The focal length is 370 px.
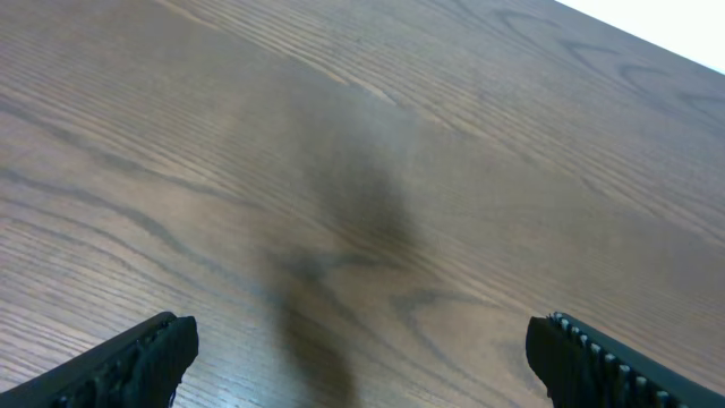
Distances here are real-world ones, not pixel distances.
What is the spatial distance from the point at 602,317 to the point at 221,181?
1.306ft

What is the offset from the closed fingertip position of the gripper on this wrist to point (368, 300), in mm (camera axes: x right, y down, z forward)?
(4, 52, 232)

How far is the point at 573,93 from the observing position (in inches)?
19.88

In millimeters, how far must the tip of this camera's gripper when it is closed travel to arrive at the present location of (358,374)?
231

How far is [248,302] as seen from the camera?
1.007 ft

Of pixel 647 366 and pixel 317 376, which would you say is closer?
pixel 647 366

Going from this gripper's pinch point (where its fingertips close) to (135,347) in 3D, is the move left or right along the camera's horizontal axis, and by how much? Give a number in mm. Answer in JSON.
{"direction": "left", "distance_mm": 45}

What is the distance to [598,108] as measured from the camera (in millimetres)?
501

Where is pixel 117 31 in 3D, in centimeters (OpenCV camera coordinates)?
(-26.9, -18.8, 39.5)

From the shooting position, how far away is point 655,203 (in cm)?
44.7

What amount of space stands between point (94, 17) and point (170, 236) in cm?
27.5

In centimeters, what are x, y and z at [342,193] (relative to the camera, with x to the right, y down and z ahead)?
(-2.3, -1.1, 36.7)

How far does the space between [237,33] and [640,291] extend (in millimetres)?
534

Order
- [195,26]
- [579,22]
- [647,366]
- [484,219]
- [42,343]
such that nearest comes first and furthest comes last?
[647,366] < [42,343] < [484,219] < [195,26] < [579,22]

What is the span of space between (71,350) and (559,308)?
418mm

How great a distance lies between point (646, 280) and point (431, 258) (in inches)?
9.73

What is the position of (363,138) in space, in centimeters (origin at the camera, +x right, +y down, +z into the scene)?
(-0.3, -7.1, 40.0)

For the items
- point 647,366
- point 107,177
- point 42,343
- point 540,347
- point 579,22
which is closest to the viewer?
point 647,366

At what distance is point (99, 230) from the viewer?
1.007ft

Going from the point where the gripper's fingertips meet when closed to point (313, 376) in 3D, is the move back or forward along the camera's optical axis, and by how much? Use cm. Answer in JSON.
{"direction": "forward", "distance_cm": 19.8}

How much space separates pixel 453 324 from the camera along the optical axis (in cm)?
33.4

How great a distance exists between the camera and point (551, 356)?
3.29 inches

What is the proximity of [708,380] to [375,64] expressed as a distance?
1.589 feet

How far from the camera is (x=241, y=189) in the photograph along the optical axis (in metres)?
0.348

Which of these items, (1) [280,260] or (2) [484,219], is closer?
(1) [280,260]

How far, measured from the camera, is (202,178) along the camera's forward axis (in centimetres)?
34.4

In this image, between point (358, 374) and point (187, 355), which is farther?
point (358, 374)
